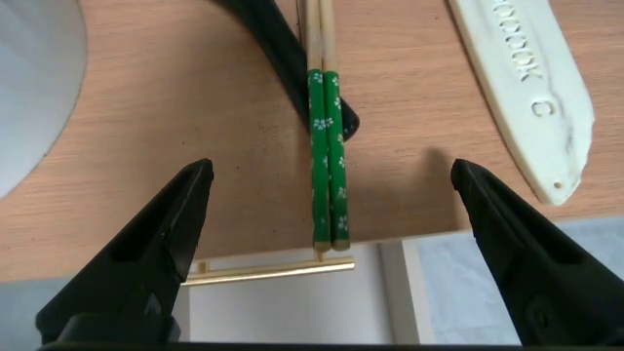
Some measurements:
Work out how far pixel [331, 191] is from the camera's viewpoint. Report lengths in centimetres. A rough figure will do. 12 centimetres
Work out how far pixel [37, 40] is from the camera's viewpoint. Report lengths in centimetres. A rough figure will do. 14 centimetres
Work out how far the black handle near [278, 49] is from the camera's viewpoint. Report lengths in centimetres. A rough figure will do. 15 centimetres
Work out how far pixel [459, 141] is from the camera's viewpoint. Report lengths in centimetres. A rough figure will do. 15 centimetres
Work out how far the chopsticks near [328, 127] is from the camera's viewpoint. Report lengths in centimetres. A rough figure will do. 13 centimetres
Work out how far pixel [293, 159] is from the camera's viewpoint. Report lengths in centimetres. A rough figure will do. 15 centimetres
